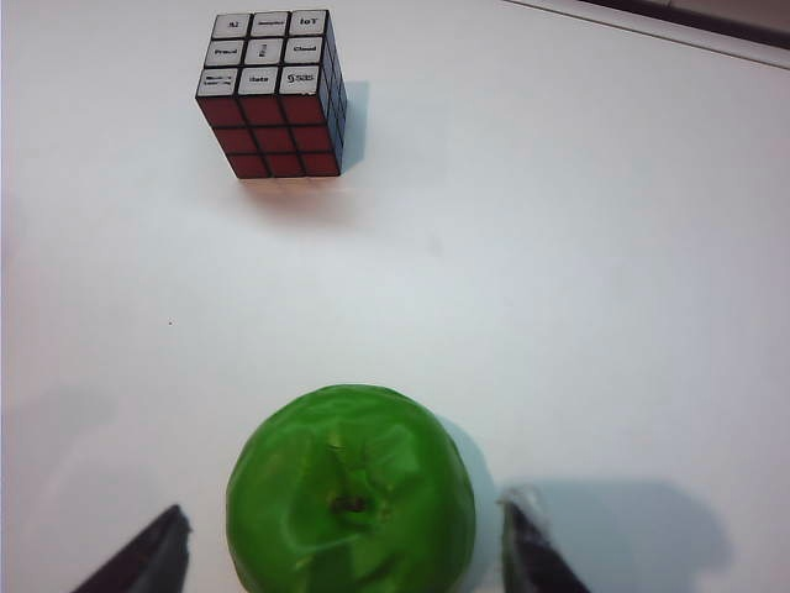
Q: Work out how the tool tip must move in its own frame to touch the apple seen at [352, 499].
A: 0.6 centimeters to the left / 4.9 centimeters down / 4.2 centimeters forward.
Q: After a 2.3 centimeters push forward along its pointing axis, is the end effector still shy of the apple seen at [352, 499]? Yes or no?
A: Yes.
